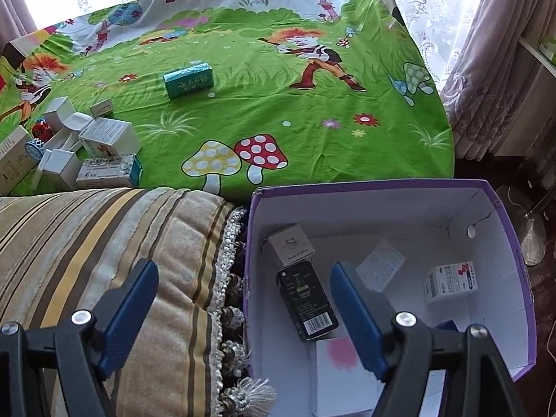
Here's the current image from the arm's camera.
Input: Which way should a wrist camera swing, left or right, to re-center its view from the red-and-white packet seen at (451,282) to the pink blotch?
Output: left
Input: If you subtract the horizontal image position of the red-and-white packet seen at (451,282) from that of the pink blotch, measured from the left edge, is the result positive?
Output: no
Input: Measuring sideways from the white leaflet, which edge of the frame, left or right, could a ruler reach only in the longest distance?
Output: left
